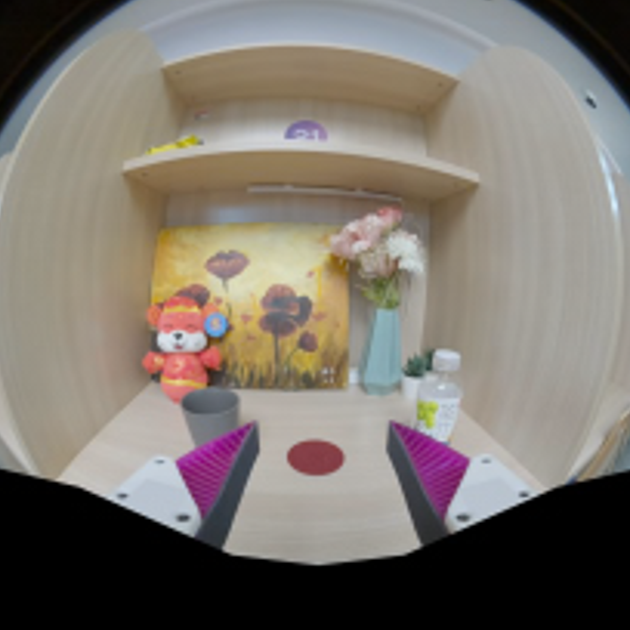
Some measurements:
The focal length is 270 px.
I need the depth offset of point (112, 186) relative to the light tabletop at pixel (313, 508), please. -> 3.7 inches
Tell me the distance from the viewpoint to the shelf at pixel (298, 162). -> 18.6 inches
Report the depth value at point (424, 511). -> 2.9 inches
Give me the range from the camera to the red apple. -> I can't find the red apple in this picture.
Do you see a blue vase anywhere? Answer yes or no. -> yes
